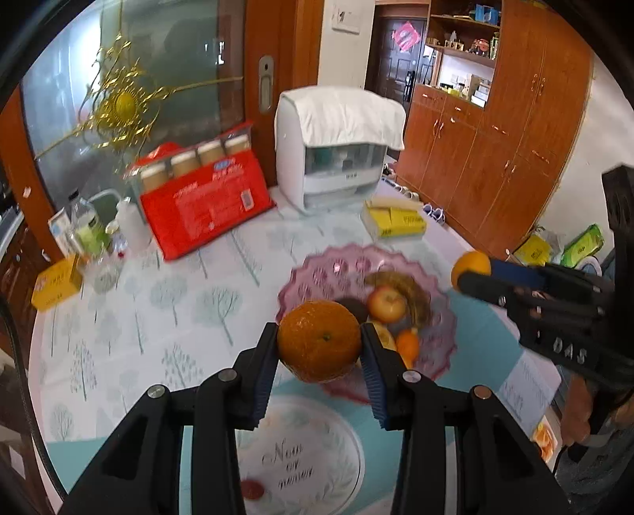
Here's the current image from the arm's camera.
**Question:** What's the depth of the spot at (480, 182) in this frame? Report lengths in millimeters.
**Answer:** Around 1449 millimeters.

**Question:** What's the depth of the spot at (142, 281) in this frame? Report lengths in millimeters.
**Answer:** Around 422 millimeters.

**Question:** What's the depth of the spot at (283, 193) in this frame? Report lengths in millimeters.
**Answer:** Around 625 millimeters.

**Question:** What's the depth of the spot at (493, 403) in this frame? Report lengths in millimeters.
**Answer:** Around 55 millimeters.

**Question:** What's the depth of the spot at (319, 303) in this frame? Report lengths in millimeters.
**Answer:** Around 109 millimeters.

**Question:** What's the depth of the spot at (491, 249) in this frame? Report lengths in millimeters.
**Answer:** Around 1555 millimeters.

